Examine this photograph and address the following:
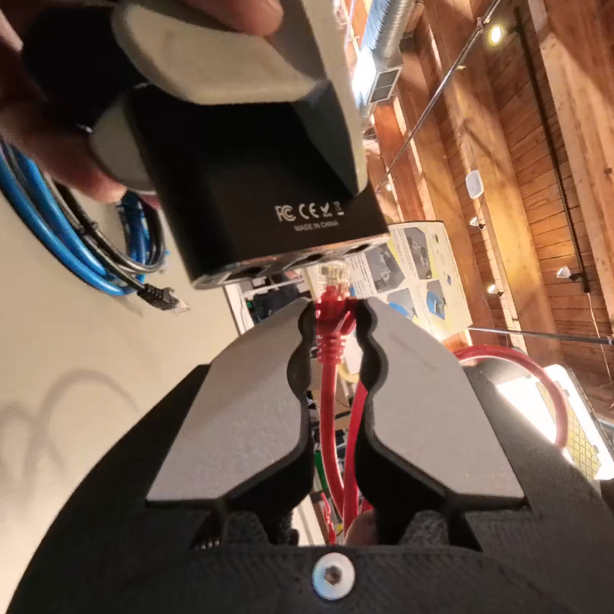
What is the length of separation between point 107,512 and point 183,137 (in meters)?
0.087

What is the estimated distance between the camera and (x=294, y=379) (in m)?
0.093

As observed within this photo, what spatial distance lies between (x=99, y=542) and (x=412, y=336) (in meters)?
0.083

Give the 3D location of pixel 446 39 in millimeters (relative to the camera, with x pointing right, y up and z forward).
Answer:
(1390, 2577, 3530)

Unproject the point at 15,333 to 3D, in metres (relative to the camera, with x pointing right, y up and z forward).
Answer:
(-0.114, -0.011, 0.157)

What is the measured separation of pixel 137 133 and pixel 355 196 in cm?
6.6

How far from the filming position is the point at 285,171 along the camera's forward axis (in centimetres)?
11.3

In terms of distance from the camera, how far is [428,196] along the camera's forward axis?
188.51 inches

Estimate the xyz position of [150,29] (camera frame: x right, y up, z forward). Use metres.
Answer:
(-0.031, 0.057, 0.082)

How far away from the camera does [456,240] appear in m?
4.738

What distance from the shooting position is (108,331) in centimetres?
22.5

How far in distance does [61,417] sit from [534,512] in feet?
0.584

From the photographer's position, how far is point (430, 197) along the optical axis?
15.608 ft

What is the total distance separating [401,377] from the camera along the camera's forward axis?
8.8 cm

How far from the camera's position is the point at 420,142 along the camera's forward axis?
4754 millimetres

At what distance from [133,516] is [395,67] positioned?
4927 millimetres

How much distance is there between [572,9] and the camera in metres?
2.278

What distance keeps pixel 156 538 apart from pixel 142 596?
0.035 ft
